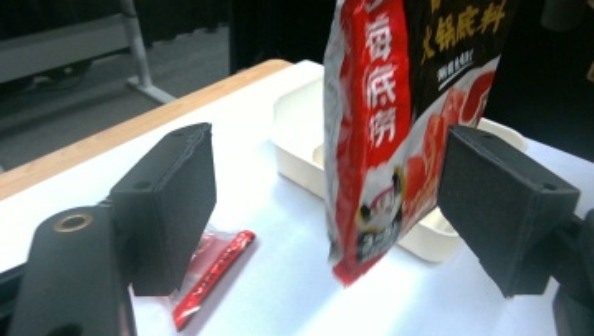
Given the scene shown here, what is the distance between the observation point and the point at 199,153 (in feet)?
0.317

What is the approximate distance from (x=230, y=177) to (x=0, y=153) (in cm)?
154.0

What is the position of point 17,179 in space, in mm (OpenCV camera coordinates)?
(-323, 13, 421)

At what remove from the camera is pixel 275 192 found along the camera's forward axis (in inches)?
15.85

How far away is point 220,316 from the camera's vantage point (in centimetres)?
28.9

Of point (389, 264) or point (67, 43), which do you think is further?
point (67, 43)

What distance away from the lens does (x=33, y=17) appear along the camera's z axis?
5.588 feet

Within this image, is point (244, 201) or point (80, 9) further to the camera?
point (80, 9)

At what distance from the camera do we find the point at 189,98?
58.6 cm

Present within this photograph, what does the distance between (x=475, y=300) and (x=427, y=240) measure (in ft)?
0.213

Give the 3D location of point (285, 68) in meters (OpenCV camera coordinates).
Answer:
(-0.021, -0.190, 0.688)

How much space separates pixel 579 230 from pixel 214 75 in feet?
7.066

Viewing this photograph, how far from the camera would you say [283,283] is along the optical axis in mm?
314

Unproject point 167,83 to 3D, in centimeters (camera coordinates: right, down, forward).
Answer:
(-70.1, -46.0, 196.8)

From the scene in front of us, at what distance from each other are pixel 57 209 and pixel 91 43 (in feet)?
5.160

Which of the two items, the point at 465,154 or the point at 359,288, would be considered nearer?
the point at 465,154

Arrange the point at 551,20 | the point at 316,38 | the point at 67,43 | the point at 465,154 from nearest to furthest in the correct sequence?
the point at 465,154, the point at 551,20, the point at 316,38, the point at 67,43

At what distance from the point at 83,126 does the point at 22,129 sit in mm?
246

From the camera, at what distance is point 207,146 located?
0.102 m

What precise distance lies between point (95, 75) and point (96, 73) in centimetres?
1.8

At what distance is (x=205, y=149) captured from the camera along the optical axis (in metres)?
0.101

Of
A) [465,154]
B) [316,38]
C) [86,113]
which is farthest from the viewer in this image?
[86,113]

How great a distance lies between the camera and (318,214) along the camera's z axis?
37.9 centimetres
